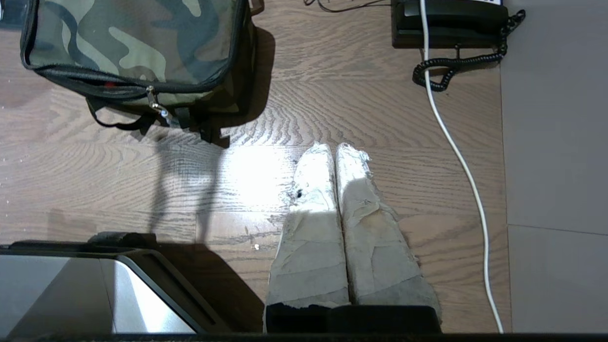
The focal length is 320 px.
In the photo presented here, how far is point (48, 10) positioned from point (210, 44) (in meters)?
0.253

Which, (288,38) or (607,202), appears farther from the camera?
(288,38)

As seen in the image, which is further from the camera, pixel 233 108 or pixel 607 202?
pixel 233 108

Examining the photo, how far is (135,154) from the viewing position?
24.98 inches

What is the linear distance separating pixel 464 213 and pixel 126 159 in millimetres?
685

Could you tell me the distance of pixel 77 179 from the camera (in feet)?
2.069

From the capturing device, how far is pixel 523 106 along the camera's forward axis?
1.833ft

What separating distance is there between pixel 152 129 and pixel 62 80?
18.4cm

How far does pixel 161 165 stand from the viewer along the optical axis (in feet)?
2.071

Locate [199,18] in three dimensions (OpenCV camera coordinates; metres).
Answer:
(-0.158, -0.232, 0.476)

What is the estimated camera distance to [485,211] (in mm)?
606

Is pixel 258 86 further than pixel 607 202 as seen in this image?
Yes

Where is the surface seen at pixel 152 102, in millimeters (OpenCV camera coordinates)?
(-236, -107, 488)

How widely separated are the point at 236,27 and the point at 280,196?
30.9 cm

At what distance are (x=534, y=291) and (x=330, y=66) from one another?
1.842 feet

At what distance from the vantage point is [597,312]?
0.408 m

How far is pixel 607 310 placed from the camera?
0.396 m

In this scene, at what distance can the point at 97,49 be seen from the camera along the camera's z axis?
0.470m

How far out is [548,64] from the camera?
499 mm

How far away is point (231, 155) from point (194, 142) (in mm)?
82

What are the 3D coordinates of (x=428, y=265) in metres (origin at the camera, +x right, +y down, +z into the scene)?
(0.242, 0.183, 0.599)
